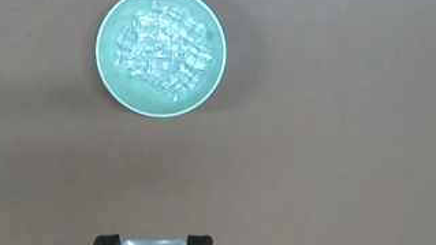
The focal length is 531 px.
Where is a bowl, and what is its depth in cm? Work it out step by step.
Position in the image: (159, 51)
Edges: (96, 52), (227, 52)
Size in pixels = 227 - 96 = 131 px
True size ≈ 13.9 cm
Depth = focal length * true size / size in pixels = 531 * 13.9 / 131 = 56.3 cm
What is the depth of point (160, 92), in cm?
57.8
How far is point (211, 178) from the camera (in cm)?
61.4
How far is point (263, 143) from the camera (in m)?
0.607
